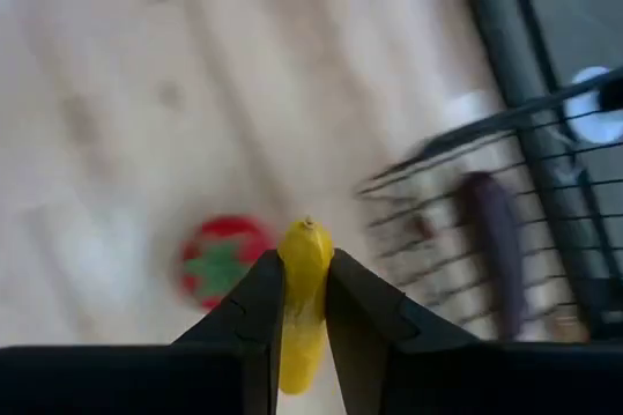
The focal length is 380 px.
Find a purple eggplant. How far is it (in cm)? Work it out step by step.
Pixel: (486, 204)
Edge pixels: (476, 171), (519, 330)
Size in the image = √((519 − 476)² + (330 − 171)²) = 165 px
Actual size ≈ 14.2 cm
Distance = focal length × actual size / size in the image = 380 × 14.2 / 165 = 32.7 cm
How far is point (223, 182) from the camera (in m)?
0.291
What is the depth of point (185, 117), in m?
0.286
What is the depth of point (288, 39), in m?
0.306
